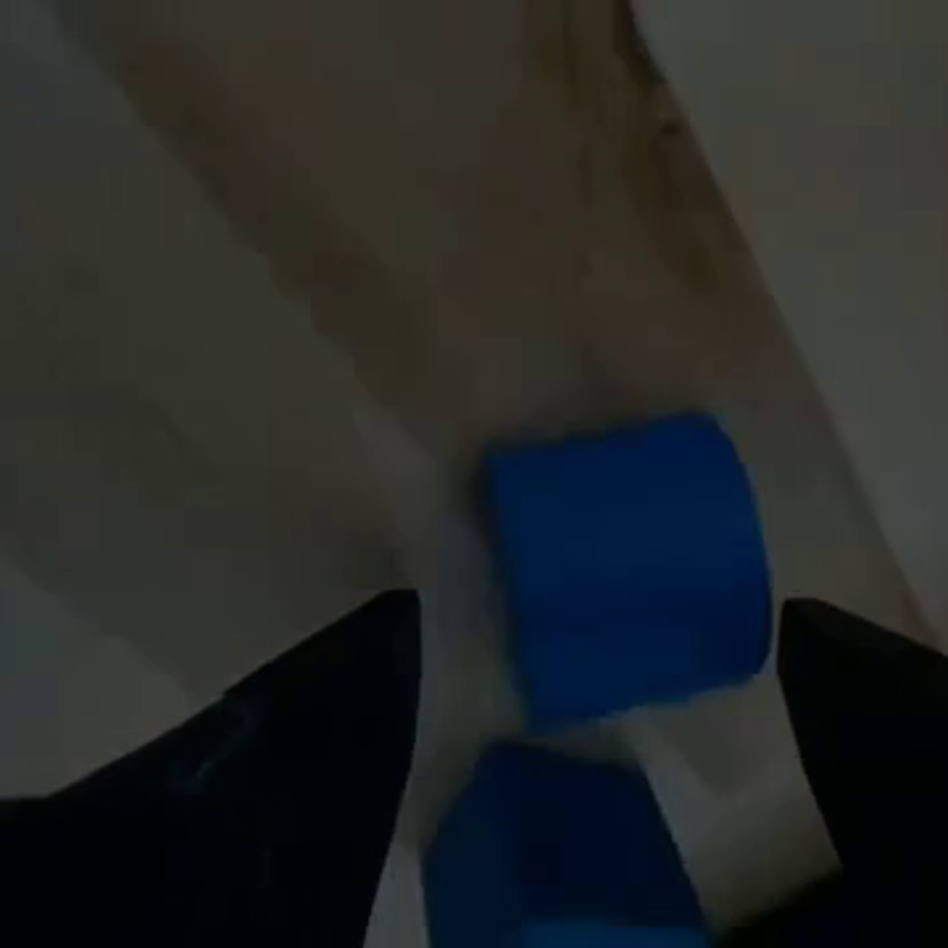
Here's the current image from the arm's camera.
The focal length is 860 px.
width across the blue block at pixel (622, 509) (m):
0.03
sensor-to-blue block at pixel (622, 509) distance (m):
0.10
